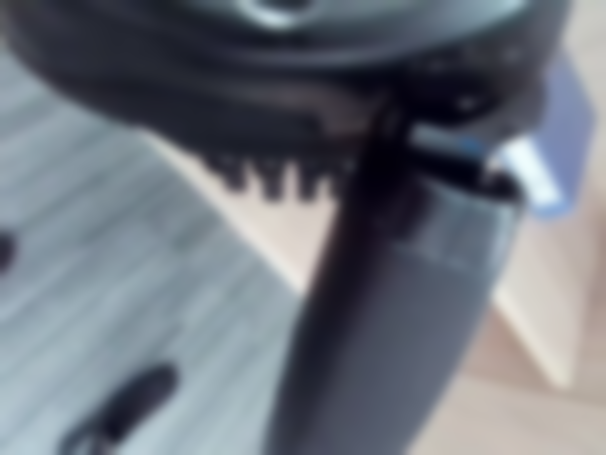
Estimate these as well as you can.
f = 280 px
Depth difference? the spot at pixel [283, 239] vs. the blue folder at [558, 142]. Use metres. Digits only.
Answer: 0.312
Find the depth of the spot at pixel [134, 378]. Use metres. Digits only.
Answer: 0.507
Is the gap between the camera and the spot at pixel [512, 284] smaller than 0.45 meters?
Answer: Yep.
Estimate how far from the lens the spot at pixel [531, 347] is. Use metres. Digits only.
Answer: 0.331
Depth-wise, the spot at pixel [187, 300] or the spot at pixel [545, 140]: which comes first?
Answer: spot at pixel [545, 140]
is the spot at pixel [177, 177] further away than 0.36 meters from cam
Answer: Yep.
